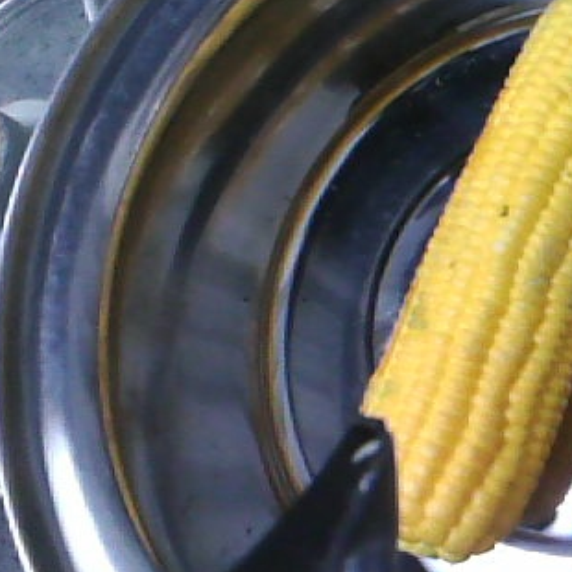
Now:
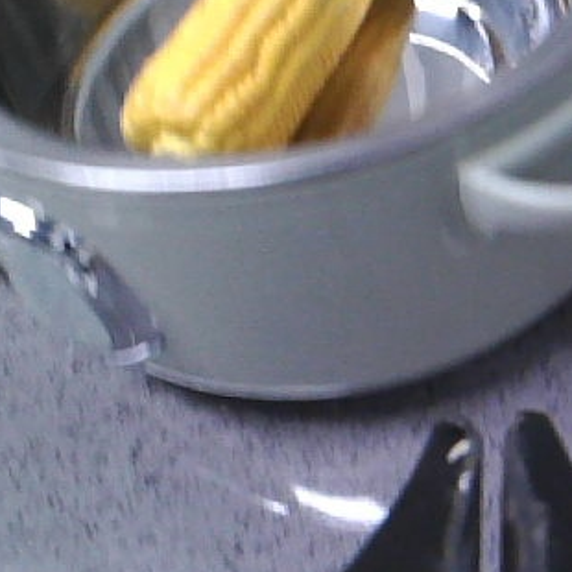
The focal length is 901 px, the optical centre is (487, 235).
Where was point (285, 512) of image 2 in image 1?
out of view
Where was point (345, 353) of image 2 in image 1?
out of view
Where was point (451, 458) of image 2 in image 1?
on the gripper
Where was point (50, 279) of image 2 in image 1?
out of view
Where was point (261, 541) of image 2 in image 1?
out of view
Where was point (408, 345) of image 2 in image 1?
out of view
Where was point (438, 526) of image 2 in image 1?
on the gripper
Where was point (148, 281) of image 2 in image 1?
out of view
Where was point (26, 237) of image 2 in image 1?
out of view
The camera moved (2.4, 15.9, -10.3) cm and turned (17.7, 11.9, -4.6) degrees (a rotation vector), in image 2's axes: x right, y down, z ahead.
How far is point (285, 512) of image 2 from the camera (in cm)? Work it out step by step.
In image 1: out of view, so can't triangulate
Depth by eye ≈ 28.9 cm
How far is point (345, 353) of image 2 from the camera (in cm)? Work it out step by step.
In image 1: out of view, so can't triangulate
Depth by eye ≈ 26.0 cm
